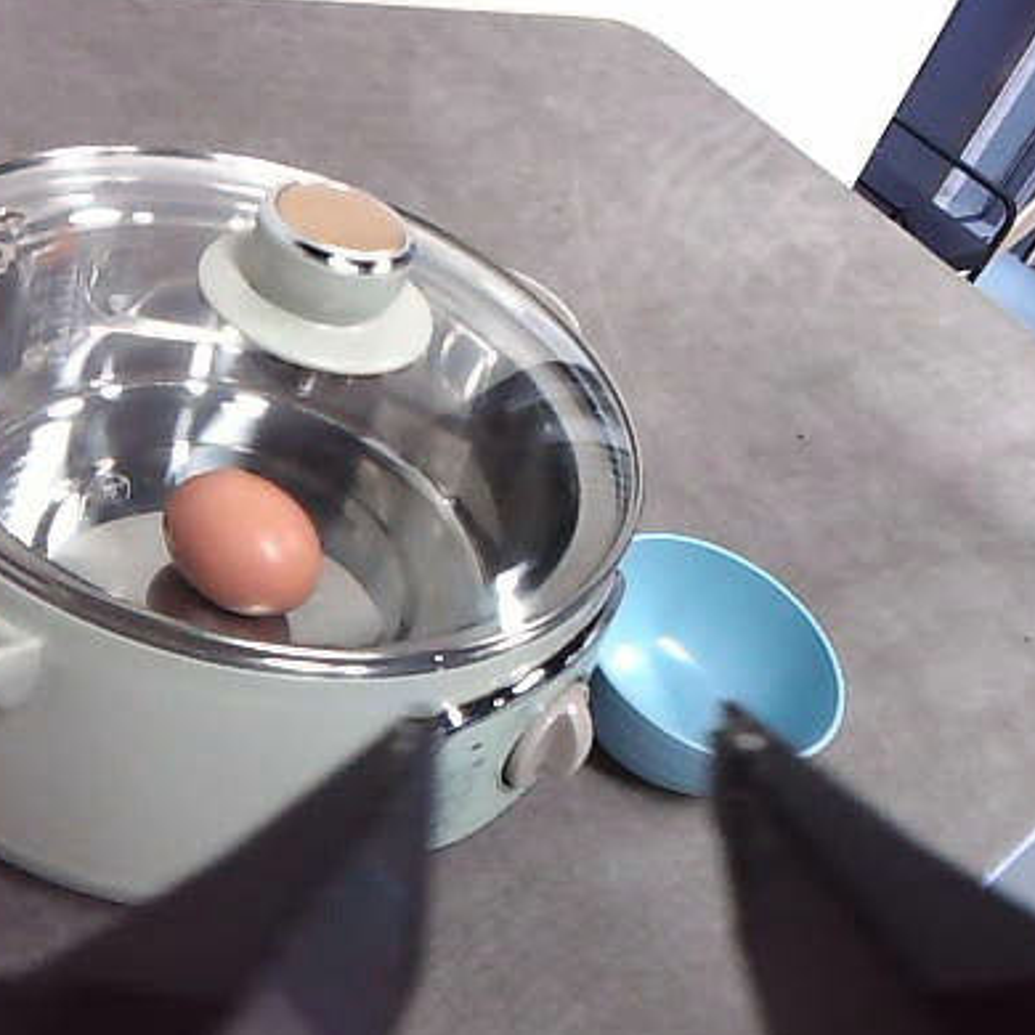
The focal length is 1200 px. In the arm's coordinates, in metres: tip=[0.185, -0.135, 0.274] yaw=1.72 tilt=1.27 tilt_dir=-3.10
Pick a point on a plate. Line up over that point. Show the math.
Plate: pixel (709, 656)
Spot straight below the gripper: below the picture
Offset right in the picture ≈ 0.150 m
Offset up in the picture ≈ 0.283 m
Picture right, in the arm's axes = (cos(yaw), sin(yaw)) = (cos(1.72), sin(1.72)) = (-0.149, 0.989)
Picture up, in the arm's axes = (-sin(yaw), cos(yaw)) = (-0.989, -0.149)
Move = offset right * picture right + offset up * picture up = 0.150 * (-0.149, 0.989) + 0.283 * (-0.989, -0.149) = (-0.302, 0.106) m
Target = tip + move = (0.185, -0.135) + (-0.302, 0.106) = (-0.117, -0.029) m
Distance to move = sqrt((-0.302)^2 + 0.106^2) = 0.320 m
Lined up already (within 0.02 m)? 0.320 >= 0.02, so no
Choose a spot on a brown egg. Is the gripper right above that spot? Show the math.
Brown egg: pixel (245, 542)
Spot straight below the gripper: below the picture
Offset right in the picture ≈ -0.050 m
Offset up in the picture ≈ 0.208 m
Picture right, in the arm's axes = (cos(yaw), sin(yaw)) = (cos(1.72), sin(1.72)) = (-0.149, 0.989)
Picture up, in the arm's axes = (-sin(yaw), cos(yaw)) = (-0.989, -0.149)
Move = offset right * picture right + offset up * picture up = -0.050 * (-0.149, 0.989) + 0.208 * (-0.989, -0.149) = (-0.198, -0.080) m
Target = tip + move = (0.185, -0.135) + (-0.198, -0.080) = (-0.013, -0.215) m
Distance to move = sqrt((-0.198)^2 + (-0.080)^2) = 0.214 m
Lined up (within 0.02 m)? 0.214 >= 0.02, so no
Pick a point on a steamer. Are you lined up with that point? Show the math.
Steamer: pixel (184, 656)
Spot straight below the gripper: below the picture
Offset right in the picture ≈ -0.053 m
Offset up in the picture ≈ 0.113 m
Picture right, in the arm's axes = (cos(yaw), sin(yaw)) = (cos(1.72), sin(1.72)) = (-0.149, 0.989)
Picture up, in the arm's axes = (-sin(yaw), cos(yaw)) = (-0.989, -0.149)
Move = offset right * picture right + offset up * picture up = -0.053 * (-0.149, 0.989) + 0.113 * (-0.989, -0.149) = (-0.104, -0.069) m
Target = tip + move = (0.185, -0.135) + (-0.104, -0.069) = (0.081, -0.204) m
Distance to move = sqrt((-0.104)^2 + (-0.069)^2) = 0.125 m
Lined up (within 0.02 m)? 0.125 >= 0.02, so no
